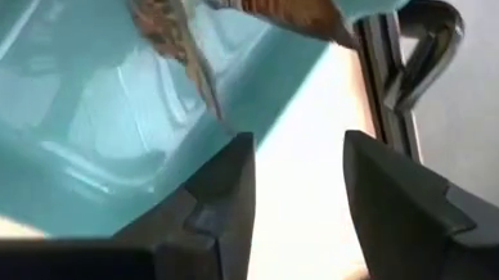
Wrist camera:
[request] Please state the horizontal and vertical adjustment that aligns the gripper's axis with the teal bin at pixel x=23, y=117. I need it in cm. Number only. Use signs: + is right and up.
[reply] -13, -3
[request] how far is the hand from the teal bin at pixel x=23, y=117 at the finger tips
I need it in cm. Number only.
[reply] 16
